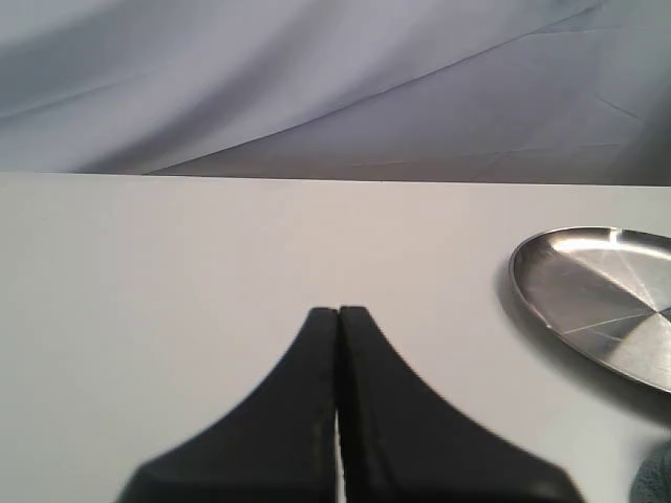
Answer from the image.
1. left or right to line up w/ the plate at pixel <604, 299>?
right
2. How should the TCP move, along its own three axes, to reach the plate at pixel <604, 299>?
right: 0.239 m, then down: 0.150 m, then forward: 0.312 m
